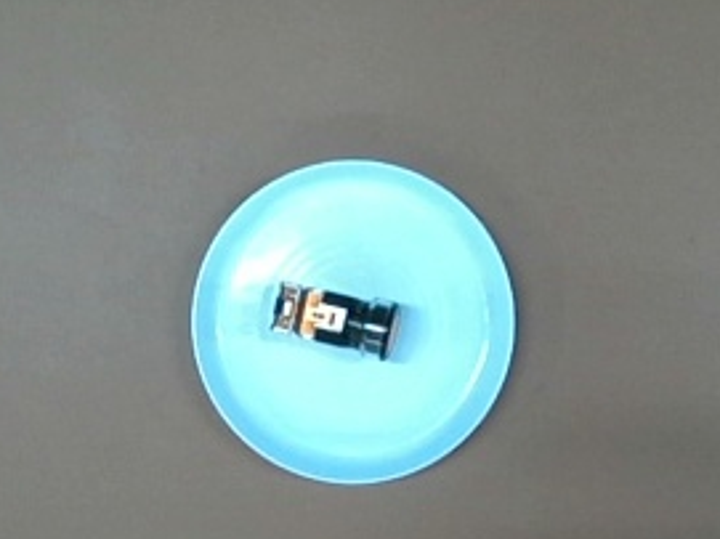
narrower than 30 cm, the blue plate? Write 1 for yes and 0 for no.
1
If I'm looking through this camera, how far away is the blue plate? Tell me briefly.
Somewhere near 60.2 cm.
